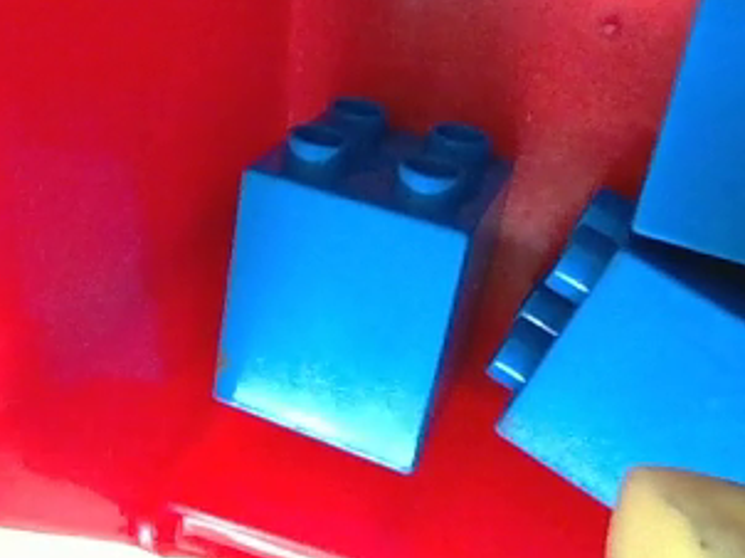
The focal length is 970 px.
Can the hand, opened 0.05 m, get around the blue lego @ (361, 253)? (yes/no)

yes

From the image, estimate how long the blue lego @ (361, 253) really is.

About 0.046 m, I think.

